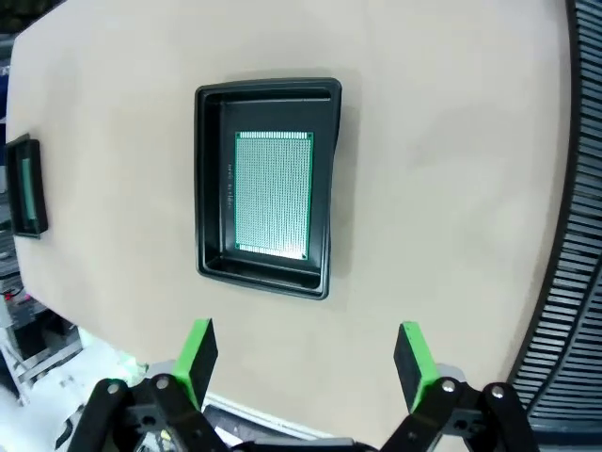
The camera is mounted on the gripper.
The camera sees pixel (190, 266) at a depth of 15.0 inches.
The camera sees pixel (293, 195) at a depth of 12.3 inches.
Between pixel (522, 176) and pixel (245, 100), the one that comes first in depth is pixel (522, 176).
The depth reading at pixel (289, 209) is 12.5 inches.
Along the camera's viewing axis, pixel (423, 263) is 11.2 inches out.
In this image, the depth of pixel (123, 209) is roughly 15.7 inches.
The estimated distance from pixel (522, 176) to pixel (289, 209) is 8.4 inches.
